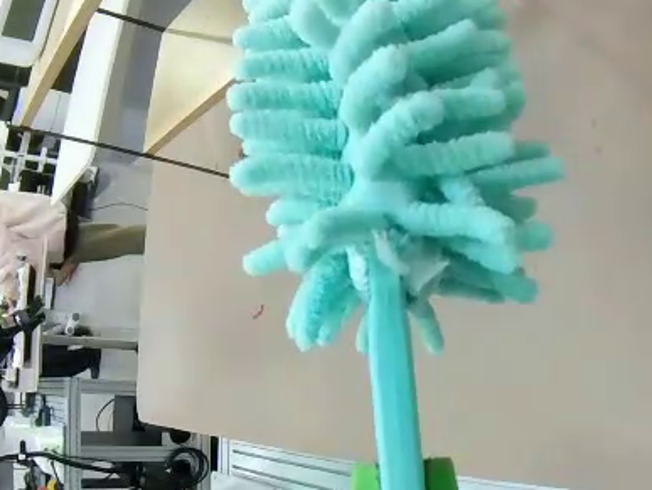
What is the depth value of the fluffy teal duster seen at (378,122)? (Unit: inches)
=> Approximately 5.4 inches.
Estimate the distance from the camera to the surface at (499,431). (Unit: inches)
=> Approximately 21.5 inches.
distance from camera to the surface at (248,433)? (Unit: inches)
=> 38.8 inches from the camera.
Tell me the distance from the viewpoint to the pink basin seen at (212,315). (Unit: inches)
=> I can't see the pink basin here.
